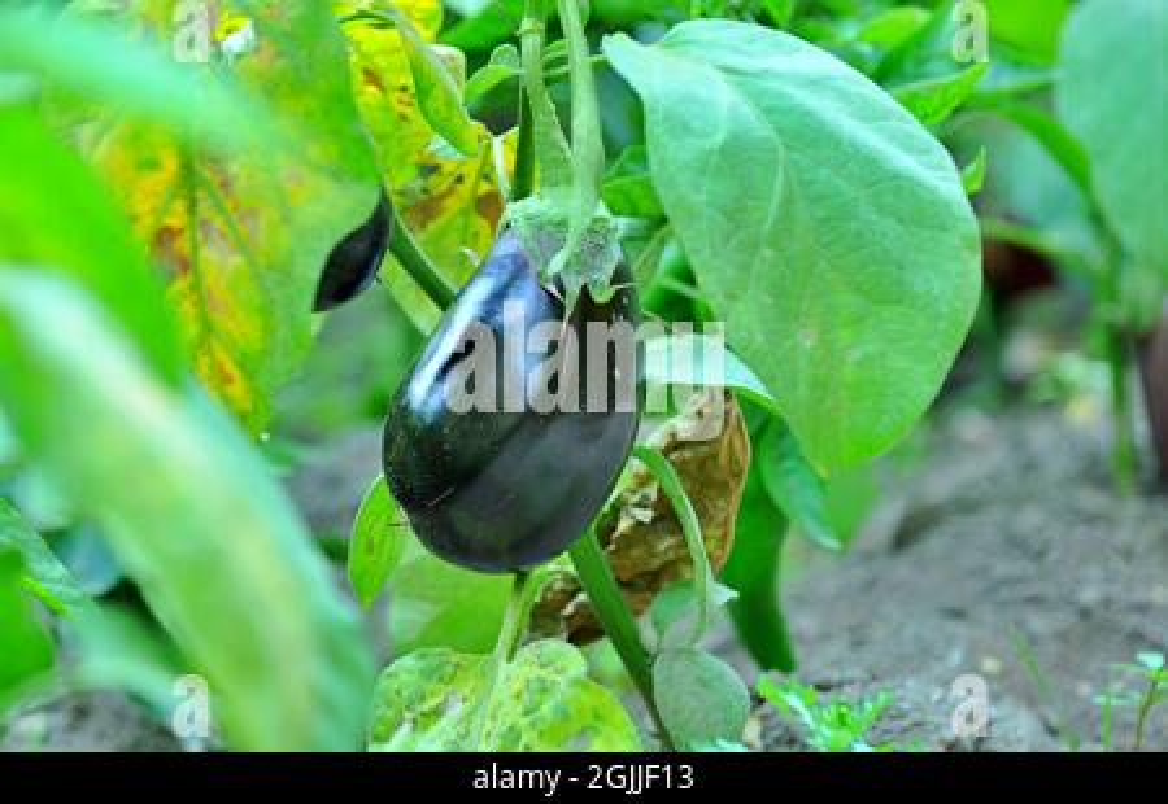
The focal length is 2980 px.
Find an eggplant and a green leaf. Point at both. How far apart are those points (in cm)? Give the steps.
Eggplant: at (525, 442), depth ≈ 104.2 cm
Green leaf: at (808, 224), depth ≈ 102.0 cm
Offset across the image ≈ 12.3 cm
Depth offset = 104.2 - 102.0 = 2.2 cm
Distance = sqrt(offset across the image^2 + depth offset^2) = sqrt(12.3^2 + 2.2^2) = 12.5 cm
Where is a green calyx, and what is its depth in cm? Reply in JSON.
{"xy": [567, 255], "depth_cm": 99.5}
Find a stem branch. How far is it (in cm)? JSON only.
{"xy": [616, 623], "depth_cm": 118.3}
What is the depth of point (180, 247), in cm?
106.7
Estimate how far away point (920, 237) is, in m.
1.02
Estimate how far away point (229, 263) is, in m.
1.05
